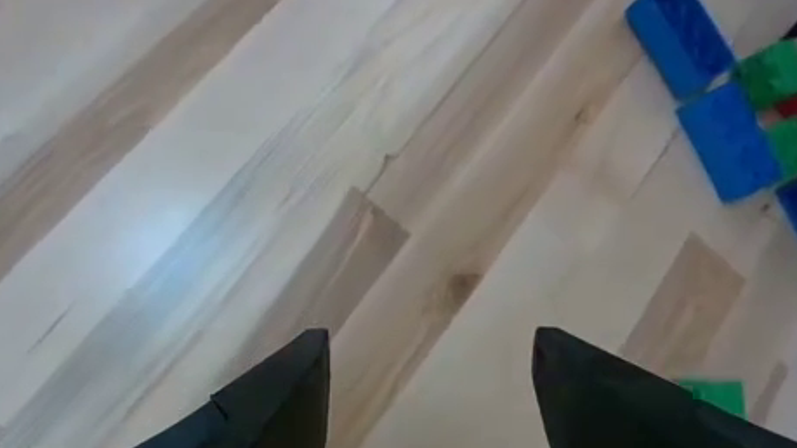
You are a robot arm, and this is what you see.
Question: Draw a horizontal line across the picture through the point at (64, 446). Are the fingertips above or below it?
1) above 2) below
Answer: 1

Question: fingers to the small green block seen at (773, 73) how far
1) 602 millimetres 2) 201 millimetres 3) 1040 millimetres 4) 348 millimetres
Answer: 4

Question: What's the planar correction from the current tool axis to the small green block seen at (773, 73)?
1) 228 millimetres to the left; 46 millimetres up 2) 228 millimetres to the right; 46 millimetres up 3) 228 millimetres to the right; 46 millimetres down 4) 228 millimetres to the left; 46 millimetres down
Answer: 2

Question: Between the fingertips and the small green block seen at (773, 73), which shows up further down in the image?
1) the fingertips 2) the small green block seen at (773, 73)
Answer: 1

